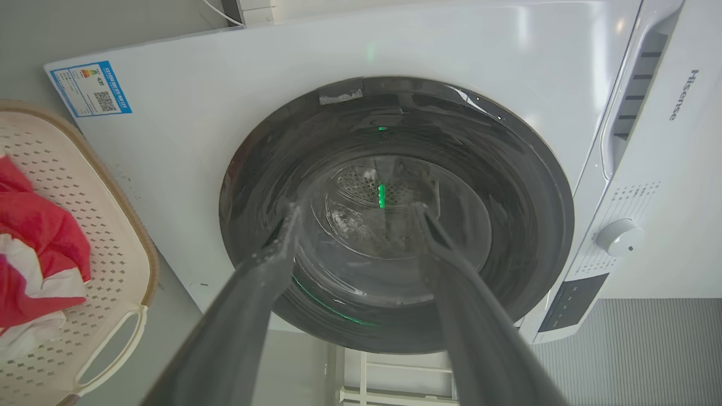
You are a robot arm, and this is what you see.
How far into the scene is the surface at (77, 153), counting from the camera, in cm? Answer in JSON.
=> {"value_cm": 31.9}
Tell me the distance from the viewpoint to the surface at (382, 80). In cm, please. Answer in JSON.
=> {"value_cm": 28.4}
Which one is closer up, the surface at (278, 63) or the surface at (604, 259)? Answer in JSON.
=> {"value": "surface at (278, 63)"}
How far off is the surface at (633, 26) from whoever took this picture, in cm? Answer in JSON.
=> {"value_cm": 25.9}
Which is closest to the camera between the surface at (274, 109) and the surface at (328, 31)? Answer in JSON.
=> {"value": "surface at (328, 31)"}
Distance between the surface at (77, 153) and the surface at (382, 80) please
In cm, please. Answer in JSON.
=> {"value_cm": 37.2}
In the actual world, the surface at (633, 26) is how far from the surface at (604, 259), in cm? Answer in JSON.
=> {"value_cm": 35.3}
